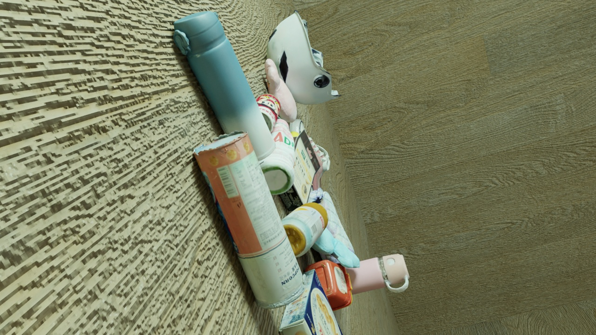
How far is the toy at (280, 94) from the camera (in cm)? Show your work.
Edge pixels: (266, 60), (293, 121)
True size parallel to the image plane ≈ 16.2 cm
Apparent size = sqrt((293 - 266)^2 + (121 - 60)^2) = 67 px
Focal length ≈ 430 px
Distance from the camera = focal length * true size / apparent size = 430 * 16.2 / 67 = 104.0 cm
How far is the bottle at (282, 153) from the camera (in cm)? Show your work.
Edge pixels: (278, 118), (276, 194)
True size parallel to the image plane ≈ 14.0 cm
Apparent size = sqrt((278 - 276)^2 + (194 - 118)^2) = 76 px
Distance from the camera = focal length * true size / apparent size = 430 * 14.0 / 76 = 79.2 cm
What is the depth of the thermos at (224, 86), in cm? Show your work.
Edge pixels: (190, 15), (259, 161)
True size parallel to the image plane ≈ 22.7 cm
Apparent size = sqrt((259 - 190)^2 + (161 - 15)^2) = 161 px
Distance from the camera = focal length * true size / apparent size = 430 * 22.7 / 161 = 60.6 cm
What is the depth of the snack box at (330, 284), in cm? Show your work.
Edge pixels: (319, 261), (348, 305)
True size parallel to the image plane ≈ 10.7 cm
Apparent size = sqrt((348 - 319)^2 + (305 - 261)^2) = 53 px
Distance from the camera = focal length * true size / apparent size = 430 * 10.7 / 53 = 86.8 cm
